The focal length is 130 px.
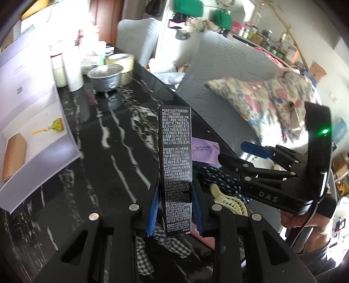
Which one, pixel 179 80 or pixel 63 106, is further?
pixel 179 80

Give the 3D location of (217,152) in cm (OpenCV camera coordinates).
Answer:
(7.8, 0.8, 22.9)

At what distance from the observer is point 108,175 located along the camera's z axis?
0.592 feet

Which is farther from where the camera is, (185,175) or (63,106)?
(63,106)

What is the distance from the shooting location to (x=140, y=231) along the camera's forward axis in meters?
0.065

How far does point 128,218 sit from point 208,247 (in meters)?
0.147

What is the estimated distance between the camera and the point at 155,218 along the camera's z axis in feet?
0.265

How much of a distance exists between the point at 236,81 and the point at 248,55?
0.533 feet

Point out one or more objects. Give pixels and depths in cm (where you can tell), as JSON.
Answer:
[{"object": "open lilac gift box", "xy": [33, 104]}, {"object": "black marble worktop", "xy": [104, 135], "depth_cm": 22.0}, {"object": "tall black carton", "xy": [175, 165], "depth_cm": 10.3}]

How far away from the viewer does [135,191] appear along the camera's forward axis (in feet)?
0.580

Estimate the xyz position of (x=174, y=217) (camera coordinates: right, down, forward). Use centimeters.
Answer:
(0.1, 6.0, 10.5)

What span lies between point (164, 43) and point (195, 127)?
1907mm

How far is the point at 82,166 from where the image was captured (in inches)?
6.95

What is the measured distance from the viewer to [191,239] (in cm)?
15.1

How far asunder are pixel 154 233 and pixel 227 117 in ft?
1.272

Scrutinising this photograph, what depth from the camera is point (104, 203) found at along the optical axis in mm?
155

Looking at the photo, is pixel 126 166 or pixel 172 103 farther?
pixel 172 103

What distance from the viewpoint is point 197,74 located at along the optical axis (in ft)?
1.472
